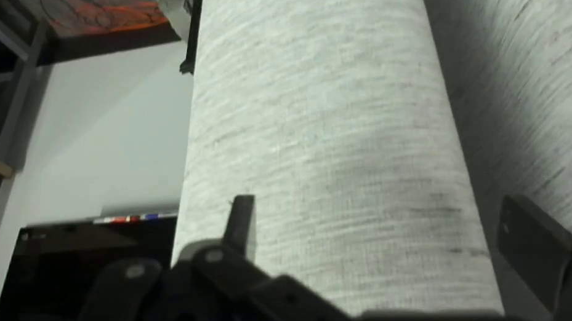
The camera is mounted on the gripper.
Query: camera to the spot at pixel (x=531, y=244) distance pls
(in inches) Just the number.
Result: 5.5
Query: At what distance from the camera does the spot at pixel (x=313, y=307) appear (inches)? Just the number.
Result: 3.5
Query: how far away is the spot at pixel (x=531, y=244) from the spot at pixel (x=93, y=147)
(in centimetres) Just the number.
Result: 206.0
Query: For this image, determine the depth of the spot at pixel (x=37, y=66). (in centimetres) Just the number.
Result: 225.7
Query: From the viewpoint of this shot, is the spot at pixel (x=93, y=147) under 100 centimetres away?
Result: No
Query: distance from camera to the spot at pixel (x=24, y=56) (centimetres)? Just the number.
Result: 214.5
